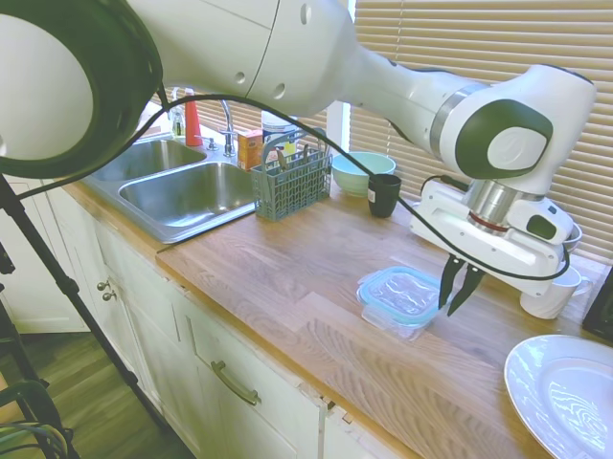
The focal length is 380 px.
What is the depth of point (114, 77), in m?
0.207
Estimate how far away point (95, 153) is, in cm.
21.7
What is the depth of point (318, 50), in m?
0.276
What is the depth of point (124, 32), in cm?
21.6
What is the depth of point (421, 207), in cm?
54.5
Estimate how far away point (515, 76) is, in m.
0.394
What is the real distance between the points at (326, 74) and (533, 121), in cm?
21.7
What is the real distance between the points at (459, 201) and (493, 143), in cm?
14.7
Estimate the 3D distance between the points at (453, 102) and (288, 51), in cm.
20.6
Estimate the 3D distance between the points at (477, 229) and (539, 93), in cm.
18.3
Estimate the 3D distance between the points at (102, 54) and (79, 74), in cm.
1.6
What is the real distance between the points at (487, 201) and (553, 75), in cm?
14.7
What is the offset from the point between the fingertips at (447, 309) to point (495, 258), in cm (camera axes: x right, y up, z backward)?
3.1, 8.4, 8.4
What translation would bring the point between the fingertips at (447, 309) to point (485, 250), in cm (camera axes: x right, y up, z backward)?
2.0, 9.5, 7.8
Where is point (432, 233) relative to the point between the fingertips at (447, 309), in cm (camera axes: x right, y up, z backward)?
-3.4, 11.6, 3.3
